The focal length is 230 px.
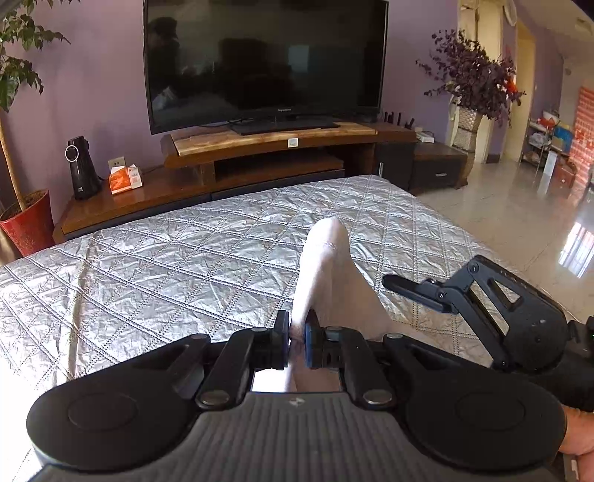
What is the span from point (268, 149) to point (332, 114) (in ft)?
1.43

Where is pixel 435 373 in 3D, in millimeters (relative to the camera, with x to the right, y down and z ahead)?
(38, 34, 61)

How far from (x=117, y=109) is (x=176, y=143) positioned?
1.438ft

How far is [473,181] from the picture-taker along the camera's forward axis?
5.991ft

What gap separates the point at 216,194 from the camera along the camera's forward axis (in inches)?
33.91

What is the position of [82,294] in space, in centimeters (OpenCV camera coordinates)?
(-29.4, 6.2, 28.2)

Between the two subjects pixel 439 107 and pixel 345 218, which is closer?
pixel 345 218

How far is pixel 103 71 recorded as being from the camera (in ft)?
2.51

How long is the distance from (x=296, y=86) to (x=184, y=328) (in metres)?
1.06

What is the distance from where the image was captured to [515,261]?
3.184 ft

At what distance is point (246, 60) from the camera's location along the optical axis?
0.84 meters

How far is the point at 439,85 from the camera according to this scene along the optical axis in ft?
4.96

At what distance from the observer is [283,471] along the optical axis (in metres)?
0.04

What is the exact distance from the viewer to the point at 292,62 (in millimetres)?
913

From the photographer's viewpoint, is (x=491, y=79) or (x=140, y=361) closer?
(x=140, y=361)

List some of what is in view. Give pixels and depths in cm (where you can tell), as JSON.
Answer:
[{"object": "pale lilac-white garment", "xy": [327, 267]}, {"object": "wooden TV stand", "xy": [278, 148], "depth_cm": 94.8}, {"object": "large dark TV", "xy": [259, 62], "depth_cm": 86.1}, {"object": "red plant pot", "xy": [29, 222]}, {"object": "silver quilted bed", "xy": [167, 267], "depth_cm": 34.1}]

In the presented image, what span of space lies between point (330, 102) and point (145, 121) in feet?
2.83

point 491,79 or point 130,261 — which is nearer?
point 130,261
